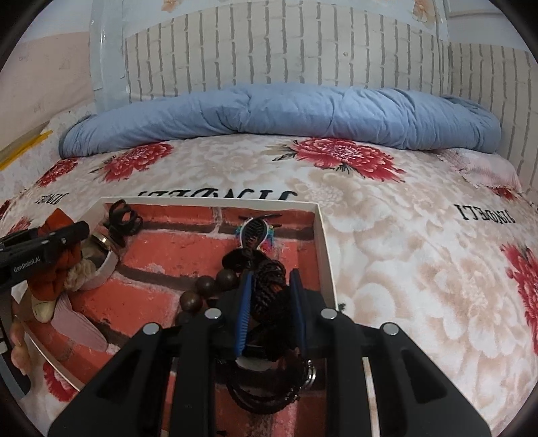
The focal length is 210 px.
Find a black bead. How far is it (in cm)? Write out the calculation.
Position in the image: (227, 278)
Edge pixels: (216, 282), (237, 275)
Size in pixels = √((237 − 216)² + (282 − 275)²) = 22 px
Actual size ≈ 1.9 cm
Depth = focal length × actual size / size in pixels = 210 × 1.9 / 22 = 18.1 cm
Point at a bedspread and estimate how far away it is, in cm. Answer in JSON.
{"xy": [428, 252], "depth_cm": 19.0}
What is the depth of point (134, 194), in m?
0.317
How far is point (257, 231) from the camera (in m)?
0.207
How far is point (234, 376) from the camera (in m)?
0.106
